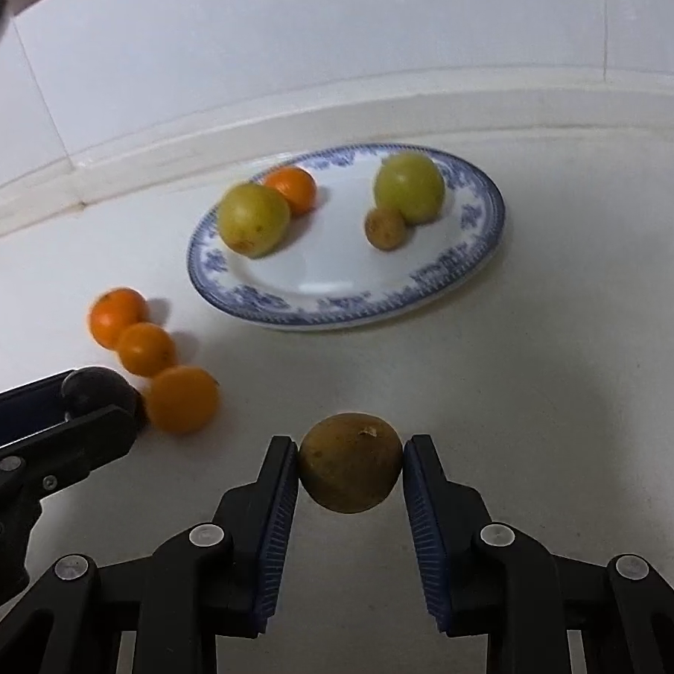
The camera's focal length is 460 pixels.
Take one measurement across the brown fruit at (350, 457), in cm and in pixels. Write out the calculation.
Real span ≈ 2.6 cm
Endpoints: (350, 412), (350, 514)
Span in the image = 514 − 412 = 102 px
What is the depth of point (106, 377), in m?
0.149
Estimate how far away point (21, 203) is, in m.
0.443
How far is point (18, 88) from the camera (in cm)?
35.2
